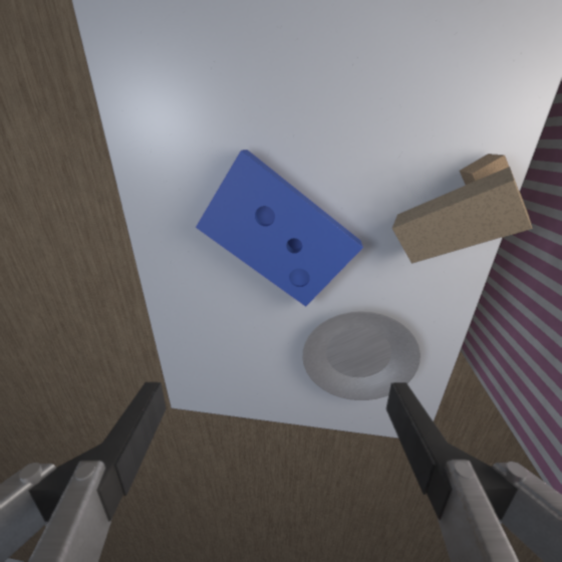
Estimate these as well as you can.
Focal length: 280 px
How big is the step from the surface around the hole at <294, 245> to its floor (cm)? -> about 1.8 centimetres
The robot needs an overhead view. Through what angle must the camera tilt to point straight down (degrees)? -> about 28 degrees
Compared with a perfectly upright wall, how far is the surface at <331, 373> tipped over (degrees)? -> about 70 degrees
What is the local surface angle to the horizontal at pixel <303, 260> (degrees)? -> about 0 degrees
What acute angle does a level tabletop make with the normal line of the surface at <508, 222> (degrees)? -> about 67 degrees
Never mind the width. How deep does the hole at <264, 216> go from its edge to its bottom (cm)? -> about 1.0 centimetres
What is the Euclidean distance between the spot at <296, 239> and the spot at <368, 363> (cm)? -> about 27.0 centimetres
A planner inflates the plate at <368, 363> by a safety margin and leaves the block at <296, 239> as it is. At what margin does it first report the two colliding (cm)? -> about 4.5 centimetres
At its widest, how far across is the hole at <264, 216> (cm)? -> about 2.8 centimetres
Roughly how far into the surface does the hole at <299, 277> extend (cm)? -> about 0.6 centimetres
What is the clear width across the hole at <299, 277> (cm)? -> about 3.1 centimetres
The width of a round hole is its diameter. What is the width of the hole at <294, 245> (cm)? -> about 2.3 centimetres
